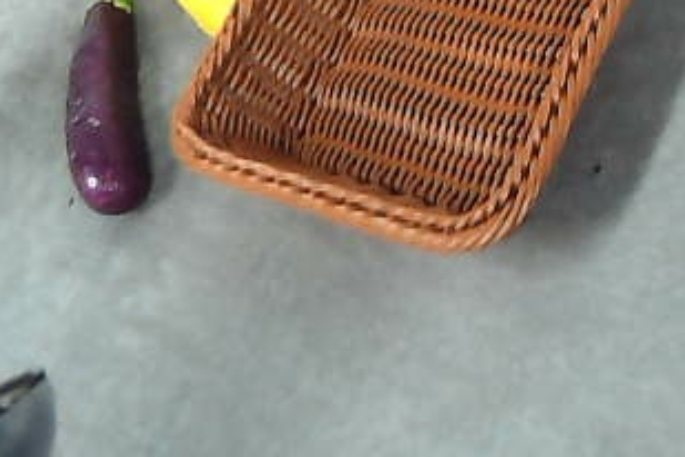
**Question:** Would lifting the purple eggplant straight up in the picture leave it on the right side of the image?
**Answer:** No.

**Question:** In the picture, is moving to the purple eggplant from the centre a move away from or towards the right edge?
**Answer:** Away from.

